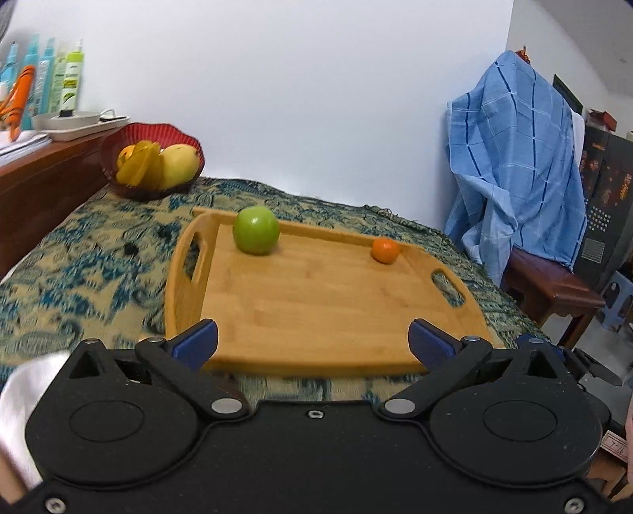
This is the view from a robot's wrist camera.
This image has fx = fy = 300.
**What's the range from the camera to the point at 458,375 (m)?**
~0.071 meters.

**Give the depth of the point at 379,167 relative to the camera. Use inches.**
~32.0 inches.

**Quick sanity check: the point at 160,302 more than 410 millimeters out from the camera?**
No.

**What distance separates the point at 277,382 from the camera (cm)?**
~22.5 centimeters.

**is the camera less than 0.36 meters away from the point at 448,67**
No.

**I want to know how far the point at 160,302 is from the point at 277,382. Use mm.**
~137 millimeters.

